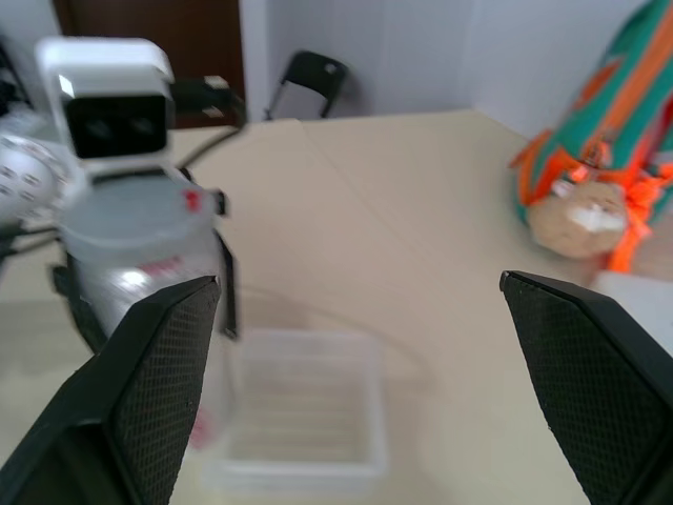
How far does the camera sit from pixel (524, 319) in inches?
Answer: approx. 3.6 inches
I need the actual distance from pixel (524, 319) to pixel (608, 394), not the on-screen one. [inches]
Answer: approx. 1.1 inches
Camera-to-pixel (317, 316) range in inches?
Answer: approx. 14.9 inches
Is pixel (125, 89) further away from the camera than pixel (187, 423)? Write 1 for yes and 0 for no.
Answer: 1
